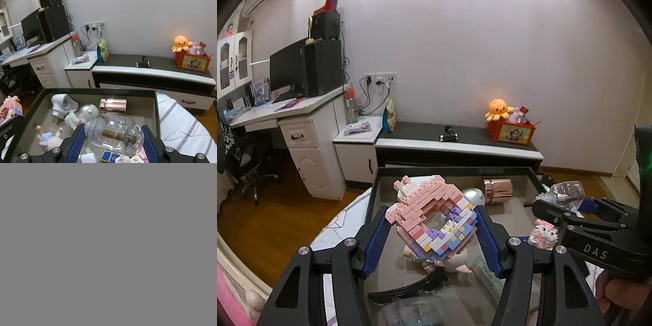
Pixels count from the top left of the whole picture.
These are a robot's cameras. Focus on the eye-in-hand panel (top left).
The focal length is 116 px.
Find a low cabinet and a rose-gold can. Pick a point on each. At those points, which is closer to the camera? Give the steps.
Low cabinet: pixel (151, 75), depth: about 88.0 cm
Rose-gold can: pixel (113, 106), depth: about 21.7 cm
Comparison: 21.7 < 88.0
Closer to the camera: rose-gold can
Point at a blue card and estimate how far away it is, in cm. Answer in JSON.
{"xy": [111, 156], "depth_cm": 17.2}
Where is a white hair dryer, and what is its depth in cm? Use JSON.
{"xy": [62, 103], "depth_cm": 23.9}
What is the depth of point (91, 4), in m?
0.88
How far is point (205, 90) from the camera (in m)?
0.81
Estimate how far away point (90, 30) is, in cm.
109.2
